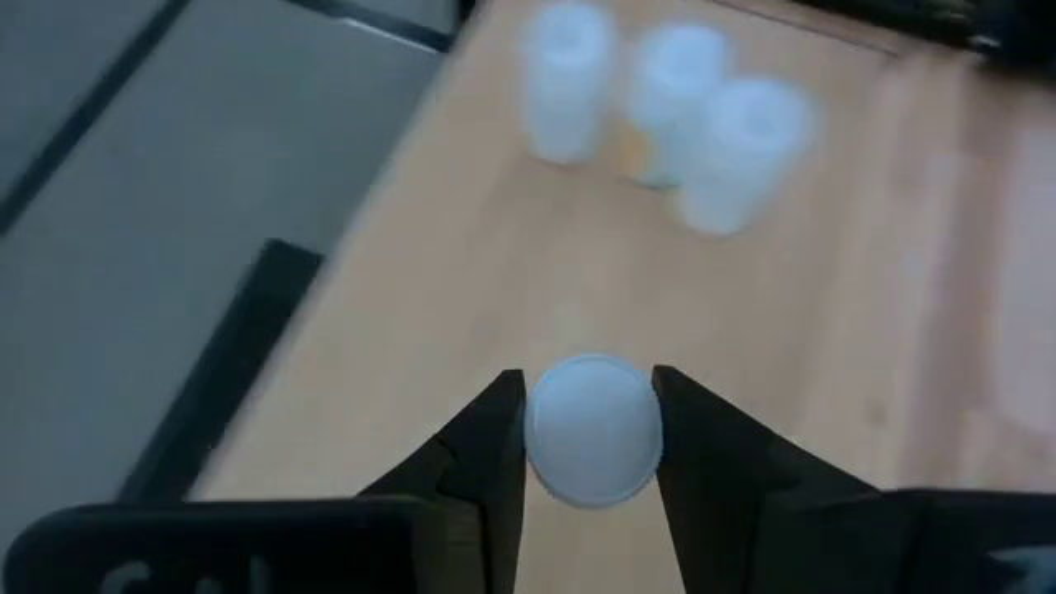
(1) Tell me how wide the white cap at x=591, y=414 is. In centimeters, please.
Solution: 2.4 cm
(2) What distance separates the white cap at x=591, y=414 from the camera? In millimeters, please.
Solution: Approximately 92 mm.
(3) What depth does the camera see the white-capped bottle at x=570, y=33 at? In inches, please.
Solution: It's roughly 7.4 in from the lens.
